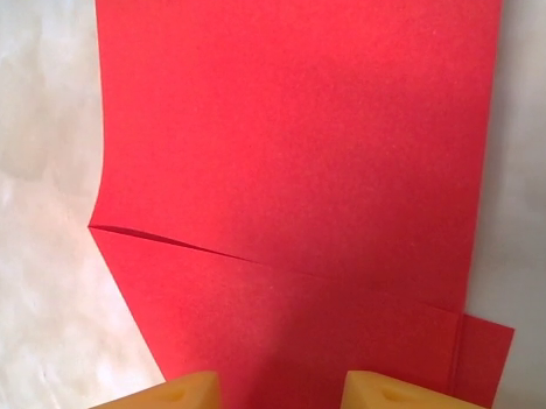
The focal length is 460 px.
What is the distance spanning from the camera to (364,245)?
88 mm

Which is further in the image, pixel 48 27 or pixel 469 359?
pixel 48 27

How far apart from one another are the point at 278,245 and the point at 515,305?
0.151ft

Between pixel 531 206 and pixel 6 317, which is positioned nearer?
pixel 531 206

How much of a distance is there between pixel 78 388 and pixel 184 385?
0.212 feet

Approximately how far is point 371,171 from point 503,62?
2.9 cm

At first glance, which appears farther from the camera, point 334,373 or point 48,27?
point 48,27

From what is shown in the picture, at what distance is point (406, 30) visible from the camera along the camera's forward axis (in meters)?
0.083

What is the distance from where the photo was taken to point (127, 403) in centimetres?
7.5

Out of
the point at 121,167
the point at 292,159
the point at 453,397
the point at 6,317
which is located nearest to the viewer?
the point at 453,397

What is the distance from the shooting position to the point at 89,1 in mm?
126

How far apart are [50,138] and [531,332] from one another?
0.129m

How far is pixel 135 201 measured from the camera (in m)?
0.117

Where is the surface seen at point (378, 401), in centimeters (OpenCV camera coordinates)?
(1.7, 3.3, 7.4)

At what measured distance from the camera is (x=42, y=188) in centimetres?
13.6

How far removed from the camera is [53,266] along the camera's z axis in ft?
0.438

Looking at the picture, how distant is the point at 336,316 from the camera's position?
91 millimetres

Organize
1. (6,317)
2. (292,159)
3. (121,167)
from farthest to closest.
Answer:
1. (6,317)
2. (121,167)
3. (292,159)

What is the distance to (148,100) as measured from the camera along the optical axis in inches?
4.49

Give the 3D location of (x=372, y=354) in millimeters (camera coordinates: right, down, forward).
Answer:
(19, 29, 88)

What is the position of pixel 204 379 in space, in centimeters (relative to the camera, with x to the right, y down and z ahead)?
(-1.3, 3.2, 8.4)

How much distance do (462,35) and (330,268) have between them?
4.9cm

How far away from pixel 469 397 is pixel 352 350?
0.074 ft
